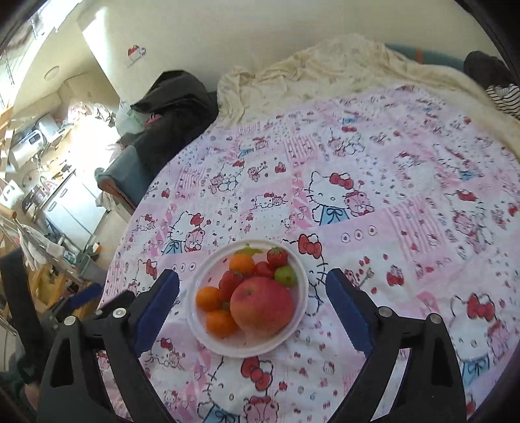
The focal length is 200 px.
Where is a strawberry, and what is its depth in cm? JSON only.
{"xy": [277, 256], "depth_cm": 29.0}
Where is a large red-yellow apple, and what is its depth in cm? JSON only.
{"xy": [262, 307], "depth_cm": 21.7}
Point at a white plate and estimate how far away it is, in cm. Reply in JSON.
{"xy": [239, 346], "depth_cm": 24.0}
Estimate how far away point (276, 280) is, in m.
0.274
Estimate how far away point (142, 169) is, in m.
0.614
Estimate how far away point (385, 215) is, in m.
0.271
